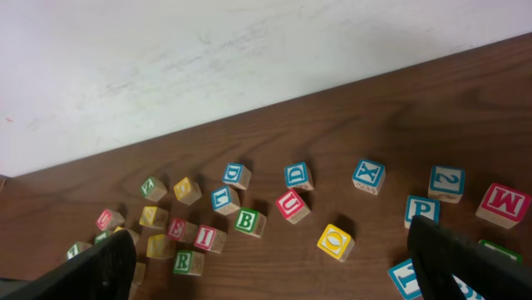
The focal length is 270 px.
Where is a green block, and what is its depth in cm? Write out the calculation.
Location: (246, 222)
Edge pixels: (243, 231), (250, 209)
Size in the image = √((250 - 243)² + (231 - 209)²) = 23 px
Real size ≈ 2.9 cm
Depth = focal length × real size / size in the image = 270 × 2.9 / 23 = 34.0 cm
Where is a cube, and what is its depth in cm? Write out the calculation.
Location: (370, 172)
Edge pixels: (355, 171), (382, 181)
Size in the image = √((382 - 355)² + (181 - 171)²) = 29 px
Real size ≈ 3.3 cm
Depth = focal length × real size / size in the image = 270 × 3.3 / 29 = 30.7 cm
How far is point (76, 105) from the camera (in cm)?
49.6
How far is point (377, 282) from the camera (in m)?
0.295
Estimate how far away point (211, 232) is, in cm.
37.8
